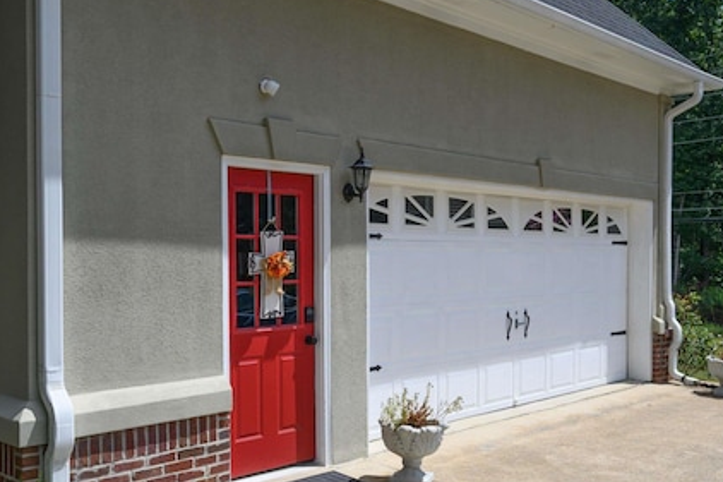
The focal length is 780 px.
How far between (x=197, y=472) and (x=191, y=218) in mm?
1681

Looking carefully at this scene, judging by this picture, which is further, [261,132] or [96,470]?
[261,132]

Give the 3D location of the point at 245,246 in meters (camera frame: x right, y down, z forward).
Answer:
(-0.83, 0.04, 5.66)

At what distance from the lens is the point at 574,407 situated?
27.7 feet

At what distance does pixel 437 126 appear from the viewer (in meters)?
7.18

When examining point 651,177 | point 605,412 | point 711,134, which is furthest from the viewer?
point 711,134

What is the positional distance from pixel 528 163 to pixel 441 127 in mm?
1447

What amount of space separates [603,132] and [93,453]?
6950 millimetres

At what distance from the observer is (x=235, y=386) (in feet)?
18.3

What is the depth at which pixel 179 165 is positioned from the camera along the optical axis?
17.1ft

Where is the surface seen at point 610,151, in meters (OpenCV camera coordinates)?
(3.02, -1.08, 9.45)

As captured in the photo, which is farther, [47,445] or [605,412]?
[605,412]

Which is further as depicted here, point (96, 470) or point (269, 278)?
point (269, 278)

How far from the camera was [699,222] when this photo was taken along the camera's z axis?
2612 cm

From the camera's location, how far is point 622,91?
9625 mm

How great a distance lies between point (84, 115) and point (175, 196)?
74cm

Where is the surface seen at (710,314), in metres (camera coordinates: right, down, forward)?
(11.24, 2.37, 24.73)

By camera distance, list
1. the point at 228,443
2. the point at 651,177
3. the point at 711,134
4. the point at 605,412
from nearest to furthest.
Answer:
the point at 228,443 → the point at 605,412 → the point at 651,177 → the point at 711,134

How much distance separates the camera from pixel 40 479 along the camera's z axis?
447cm

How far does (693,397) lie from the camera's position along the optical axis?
30.2ft

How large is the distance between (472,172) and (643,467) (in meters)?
3.07

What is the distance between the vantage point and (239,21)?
5633mm

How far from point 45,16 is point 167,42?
803 millimetres
